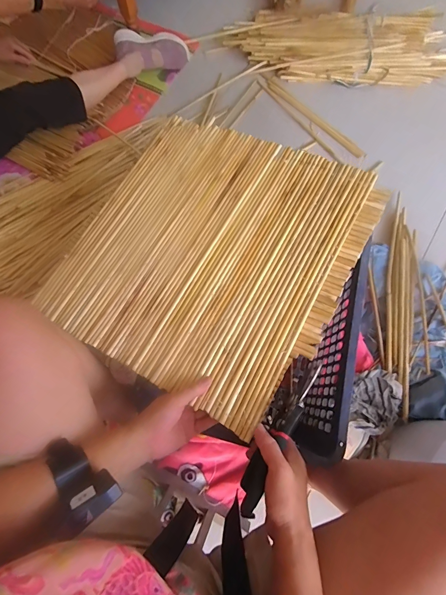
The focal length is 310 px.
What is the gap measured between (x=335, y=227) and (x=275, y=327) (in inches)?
7.90

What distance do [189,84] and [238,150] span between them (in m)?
0.656

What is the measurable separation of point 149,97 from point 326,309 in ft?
3.288

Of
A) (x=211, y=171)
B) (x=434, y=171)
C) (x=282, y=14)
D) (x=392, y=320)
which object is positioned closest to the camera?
(x=211, y=171)

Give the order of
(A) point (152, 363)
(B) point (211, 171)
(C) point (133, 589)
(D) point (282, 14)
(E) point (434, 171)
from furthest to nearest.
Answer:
1. (D) point (282, 14)
2. (E) point (434, 171)
3. (B) point (211, 171)
4. (A) point (152, 363)
5. (C) point (133, 589)

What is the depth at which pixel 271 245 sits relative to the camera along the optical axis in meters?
0.521

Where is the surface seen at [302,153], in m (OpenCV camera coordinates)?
(0.148, -0.269, 0.579)

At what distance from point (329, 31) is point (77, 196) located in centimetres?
97.9

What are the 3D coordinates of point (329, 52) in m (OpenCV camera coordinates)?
(0.354, -0.818, 1.031)

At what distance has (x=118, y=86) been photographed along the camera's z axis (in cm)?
104.6

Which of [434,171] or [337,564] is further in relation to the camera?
[434,171]

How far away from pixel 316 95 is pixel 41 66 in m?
0.977

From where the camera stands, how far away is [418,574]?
29.2 centimetres

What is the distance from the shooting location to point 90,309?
0.517m

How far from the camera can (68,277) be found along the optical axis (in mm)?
547

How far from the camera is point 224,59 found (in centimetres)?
108.6

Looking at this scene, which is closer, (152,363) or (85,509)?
(85,509)

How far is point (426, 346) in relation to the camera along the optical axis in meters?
0.763

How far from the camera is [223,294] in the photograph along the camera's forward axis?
1.630ft

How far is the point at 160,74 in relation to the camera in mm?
1073

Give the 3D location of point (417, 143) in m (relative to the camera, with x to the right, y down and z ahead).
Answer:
(0.653, -0.518, 1.037)

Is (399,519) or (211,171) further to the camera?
(211,171)

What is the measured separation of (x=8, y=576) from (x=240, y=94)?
48.47 inches
